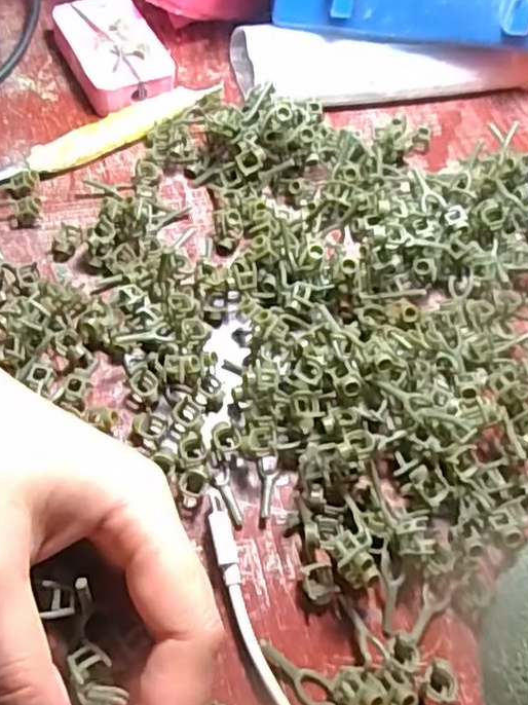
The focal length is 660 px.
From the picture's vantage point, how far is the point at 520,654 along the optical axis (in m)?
0.227

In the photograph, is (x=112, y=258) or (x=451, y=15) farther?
(x=451, y=15)

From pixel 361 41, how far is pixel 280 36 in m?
0.043

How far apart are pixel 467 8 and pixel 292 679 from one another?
317 mm

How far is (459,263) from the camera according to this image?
309 millimetres

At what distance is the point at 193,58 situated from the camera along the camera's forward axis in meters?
0.368

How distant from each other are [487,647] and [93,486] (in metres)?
0.150

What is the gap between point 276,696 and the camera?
0.741 ft

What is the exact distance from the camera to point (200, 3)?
350 millimetres

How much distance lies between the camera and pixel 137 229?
0.295 meters

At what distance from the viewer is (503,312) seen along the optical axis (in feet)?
1.003

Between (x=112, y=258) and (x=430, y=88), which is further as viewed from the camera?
(x=430, y=88)

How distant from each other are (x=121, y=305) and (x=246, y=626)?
0.447 feet

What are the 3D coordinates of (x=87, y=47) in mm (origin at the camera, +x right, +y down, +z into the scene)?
(-94, -162, 333)

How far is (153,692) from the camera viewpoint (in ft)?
0.565

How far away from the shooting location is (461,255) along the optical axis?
0.307 m

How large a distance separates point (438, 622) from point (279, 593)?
0.057m

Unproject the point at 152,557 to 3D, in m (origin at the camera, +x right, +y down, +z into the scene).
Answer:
(-0.031, 0.054, 0.177)

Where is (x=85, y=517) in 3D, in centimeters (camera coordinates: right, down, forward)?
(-4.9, 4.4, 17.6)
